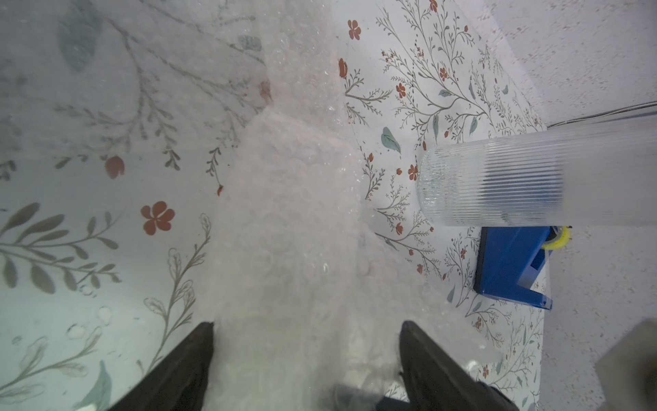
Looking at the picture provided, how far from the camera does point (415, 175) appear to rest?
24.0 centimetres

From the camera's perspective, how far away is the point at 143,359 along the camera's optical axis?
12.0cm

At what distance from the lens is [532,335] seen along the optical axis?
0.40 metres

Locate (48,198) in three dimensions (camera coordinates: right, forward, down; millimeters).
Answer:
(-121, 104, -2)

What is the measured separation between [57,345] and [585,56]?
69.6 cm

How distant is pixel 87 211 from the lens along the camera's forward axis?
110 millimetres

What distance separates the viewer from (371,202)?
20.6cm

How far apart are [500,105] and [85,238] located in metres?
0.47

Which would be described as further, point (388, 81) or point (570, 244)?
point (570, 244)

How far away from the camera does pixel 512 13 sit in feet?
1.09

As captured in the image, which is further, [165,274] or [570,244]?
[570,244]

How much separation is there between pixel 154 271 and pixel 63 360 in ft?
0.16

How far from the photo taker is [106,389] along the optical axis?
0.11 metres

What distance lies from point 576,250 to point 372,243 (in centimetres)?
62.9

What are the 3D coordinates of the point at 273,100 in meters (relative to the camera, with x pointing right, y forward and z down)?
(-0.028, 0.156, -0.065)

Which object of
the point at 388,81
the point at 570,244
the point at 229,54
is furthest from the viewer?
the point at 570,244

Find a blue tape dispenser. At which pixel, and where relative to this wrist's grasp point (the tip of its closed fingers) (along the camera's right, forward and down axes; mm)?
(512, 267), offset (254, 198, 26)

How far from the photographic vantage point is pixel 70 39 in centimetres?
10.7
